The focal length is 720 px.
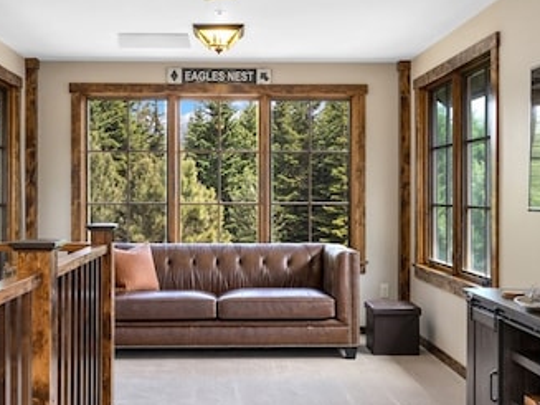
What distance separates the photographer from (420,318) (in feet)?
20.3

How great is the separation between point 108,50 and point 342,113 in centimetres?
224

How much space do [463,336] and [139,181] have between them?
128 inches

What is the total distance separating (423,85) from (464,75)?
72 centimetres

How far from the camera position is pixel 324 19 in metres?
5.17

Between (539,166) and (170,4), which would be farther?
(170,4)

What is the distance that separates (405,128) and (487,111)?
5.40 feet

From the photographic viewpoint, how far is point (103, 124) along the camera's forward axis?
6750 millimetres

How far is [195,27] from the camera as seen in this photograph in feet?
15.2

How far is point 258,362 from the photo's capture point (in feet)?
17.9

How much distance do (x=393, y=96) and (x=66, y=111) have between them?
303 cm

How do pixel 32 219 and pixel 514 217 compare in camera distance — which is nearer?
pixel 514 217

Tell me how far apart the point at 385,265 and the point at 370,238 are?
0.29 metres

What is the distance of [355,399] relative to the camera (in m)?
4.45

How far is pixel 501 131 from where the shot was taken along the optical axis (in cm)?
460

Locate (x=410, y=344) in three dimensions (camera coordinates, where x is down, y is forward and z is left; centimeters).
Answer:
(115, 584, -113)

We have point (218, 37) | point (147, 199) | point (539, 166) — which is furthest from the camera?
point (147, 199)

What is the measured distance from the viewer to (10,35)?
562cm

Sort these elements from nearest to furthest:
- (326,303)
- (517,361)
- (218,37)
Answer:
(517,361), (218,37), (326,303)

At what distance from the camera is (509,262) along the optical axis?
14.5 feet

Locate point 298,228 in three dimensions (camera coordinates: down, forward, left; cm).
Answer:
(25, 687, -26)

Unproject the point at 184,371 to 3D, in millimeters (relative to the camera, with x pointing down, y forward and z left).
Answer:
(1220, 5162, 621)
